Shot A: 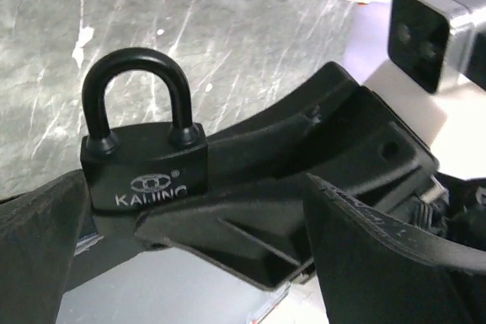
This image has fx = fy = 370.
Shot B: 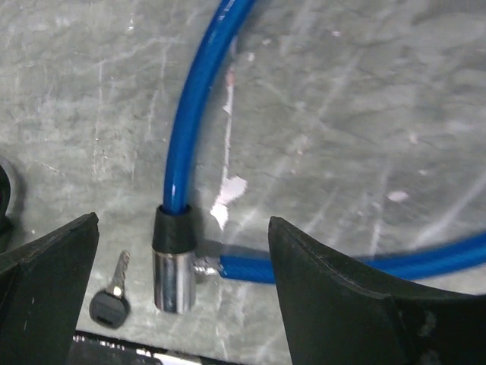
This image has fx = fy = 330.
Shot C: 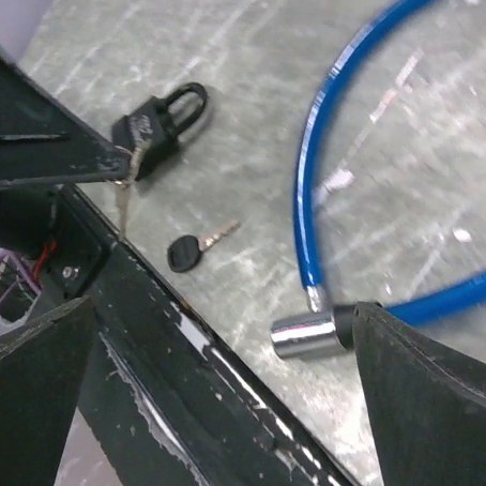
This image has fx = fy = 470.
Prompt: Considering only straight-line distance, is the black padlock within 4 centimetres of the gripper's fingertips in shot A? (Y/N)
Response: Y.

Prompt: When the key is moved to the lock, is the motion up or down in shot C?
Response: Up.

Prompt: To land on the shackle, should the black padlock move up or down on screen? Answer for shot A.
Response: Up.

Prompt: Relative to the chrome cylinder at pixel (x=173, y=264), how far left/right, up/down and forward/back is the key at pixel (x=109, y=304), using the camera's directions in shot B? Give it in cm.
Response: 4.7 centimetres left, 3.9 centimetres down, 4.8 centimetres forward.

